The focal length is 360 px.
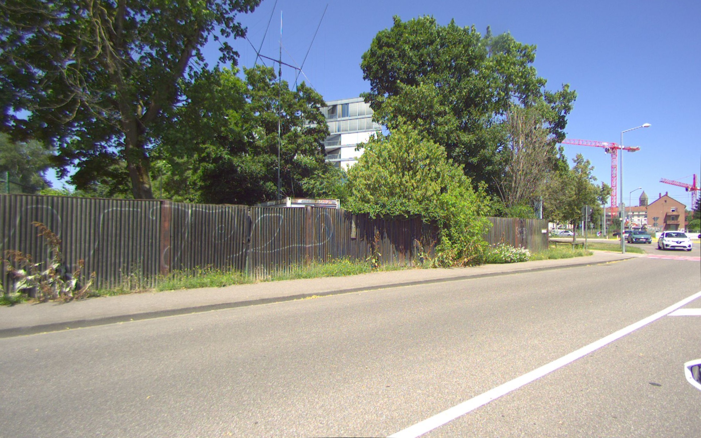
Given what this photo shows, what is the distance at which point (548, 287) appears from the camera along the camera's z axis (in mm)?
9211

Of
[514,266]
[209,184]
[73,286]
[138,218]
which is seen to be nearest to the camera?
[73,286]

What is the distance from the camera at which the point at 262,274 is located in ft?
32.9

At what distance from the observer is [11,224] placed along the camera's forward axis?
7.12m

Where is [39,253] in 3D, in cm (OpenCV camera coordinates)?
(-642, 63, 735)

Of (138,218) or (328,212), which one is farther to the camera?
(328,212)

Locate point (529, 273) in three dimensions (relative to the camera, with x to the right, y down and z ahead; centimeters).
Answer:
(600, 169, 1223)

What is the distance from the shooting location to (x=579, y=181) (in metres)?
35.6

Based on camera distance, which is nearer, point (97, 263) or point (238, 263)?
point (97, 263)

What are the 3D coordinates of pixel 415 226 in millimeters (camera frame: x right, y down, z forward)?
(2419, 183, 14038)

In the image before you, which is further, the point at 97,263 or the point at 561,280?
the point at 561,280

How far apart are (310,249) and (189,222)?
11.8ft

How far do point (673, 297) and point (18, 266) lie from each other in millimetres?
13627

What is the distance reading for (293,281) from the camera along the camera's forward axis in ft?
30.5

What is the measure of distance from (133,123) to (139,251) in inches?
394

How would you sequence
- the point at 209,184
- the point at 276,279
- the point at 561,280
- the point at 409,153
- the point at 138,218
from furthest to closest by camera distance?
the point at 209,184
the point at 409,153
the point at 561,280
the point at 276,279
the point at 138,218

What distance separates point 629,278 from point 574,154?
29933 millimetres

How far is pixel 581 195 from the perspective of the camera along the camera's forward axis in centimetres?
3728

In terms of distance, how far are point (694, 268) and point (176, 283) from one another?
1830 cm

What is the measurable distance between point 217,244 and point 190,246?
64 centimetres

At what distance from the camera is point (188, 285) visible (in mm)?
8673

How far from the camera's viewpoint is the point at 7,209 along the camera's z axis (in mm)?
7105

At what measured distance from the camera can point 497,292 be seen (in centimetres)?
860
